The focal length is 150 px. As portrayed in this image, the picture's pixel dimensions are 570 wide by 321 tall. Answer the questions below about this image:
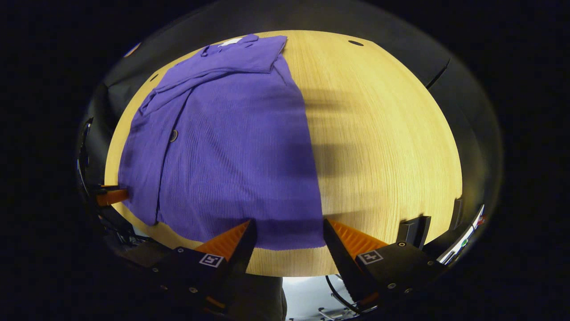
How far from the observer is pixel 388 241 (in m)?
0.118

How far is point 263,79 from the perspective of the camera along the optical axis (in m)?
0.180

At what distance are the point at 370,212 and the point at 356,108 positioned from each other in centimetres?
15.2

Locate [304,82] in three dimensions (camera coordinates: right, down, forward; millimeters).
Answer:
(27, -142, 182)

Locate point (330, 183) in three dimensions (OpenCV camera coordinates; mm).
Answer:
(45, 22, 141)

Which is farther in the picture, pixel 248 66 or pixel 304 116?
pixel 248 66

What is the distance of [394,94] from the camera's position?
177 mm

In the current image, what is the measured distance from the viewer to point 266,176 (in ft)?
0.459

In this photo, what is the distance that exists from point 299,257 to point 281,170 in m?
0.109

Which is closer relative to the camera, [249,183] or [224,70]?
[249,183]

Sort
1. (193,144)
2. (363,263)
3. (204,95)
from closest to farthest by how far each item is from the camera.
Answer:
(363,263) → (193,144) → (204,95)

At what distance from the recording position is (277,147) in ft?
0.488

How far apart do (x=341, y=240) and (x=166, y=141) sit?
25.2 centimetres

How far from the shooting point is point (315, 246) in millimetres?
126

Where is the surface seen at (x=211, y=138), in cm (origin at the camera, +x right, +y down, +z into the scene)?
(-9.0, -3.6, 15.3)

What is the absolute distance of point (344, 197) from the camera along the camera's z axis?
137 mm

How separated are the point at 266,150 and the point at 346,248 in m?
0.128

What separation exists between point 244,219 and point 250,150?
0.082 metres

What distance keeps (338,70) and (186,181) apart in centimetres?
30.9

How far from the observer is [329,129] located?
15.7cm

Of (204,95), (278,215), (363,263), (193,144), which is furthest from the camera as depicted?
(204,95)

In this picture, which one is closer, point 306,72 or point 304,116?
point 304,116

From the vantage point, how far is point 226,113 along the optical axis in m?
0.162
